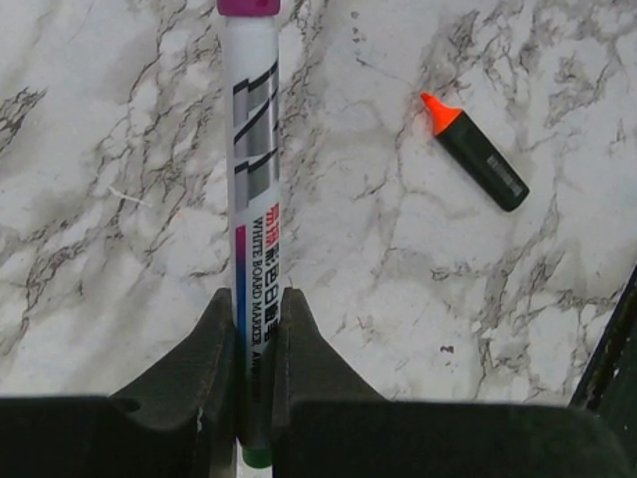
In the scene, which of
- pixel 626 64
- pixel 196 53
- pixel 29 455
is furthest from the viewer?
pixel 626 64

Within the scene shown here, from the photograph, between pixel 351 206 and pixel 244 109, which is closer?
pixel 244 109

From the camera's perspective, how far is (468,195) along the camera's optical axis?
373mm

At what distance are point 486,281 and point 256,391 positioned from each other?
280 mm

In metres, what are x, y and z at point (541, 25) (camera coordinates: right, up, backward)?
(0.172, 0.165, -0.425)

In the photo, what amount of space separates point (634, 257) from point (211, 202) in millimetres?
311

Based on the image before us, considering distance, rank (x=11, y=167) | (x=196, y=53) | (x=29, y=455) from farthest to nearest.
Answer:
1. (x=196, y=53)
2. (x=11, y=167)
3. (x=29, y=455)

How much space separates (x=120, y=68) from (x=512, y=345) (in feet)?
0.986

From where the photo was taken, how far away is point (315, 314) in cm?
32.3

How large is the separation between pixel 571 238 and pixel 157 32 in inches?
12.27

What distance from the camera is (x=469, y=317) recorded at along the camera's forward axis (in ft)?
1.166

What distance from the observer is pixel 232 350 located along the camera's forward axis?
0.340 feet

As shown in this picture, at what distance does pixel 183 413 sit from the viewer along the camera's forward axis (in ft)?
0.226

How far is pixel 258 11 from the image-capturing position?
9.0 centimetres

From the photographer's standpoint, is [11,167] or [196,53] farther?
[196,53]

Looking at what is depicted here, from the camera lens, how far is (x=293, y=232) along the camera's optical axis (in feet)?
1.075

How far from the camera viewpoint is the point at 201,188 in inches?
12.40

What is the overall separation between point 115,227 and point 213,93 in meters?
0.100

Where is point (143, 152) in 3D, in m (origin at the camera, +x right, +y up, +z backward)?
(-0.101, 0.050, -0.308)

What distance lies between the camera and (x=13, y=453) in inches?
1.22

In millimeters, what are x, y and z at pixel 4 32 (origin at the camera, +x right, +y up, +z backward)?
(-178, 117, -295)

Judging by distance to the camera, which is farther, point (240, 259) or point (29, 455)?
point (240, 259)

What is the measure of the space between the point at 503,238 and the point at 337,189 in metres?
0.121
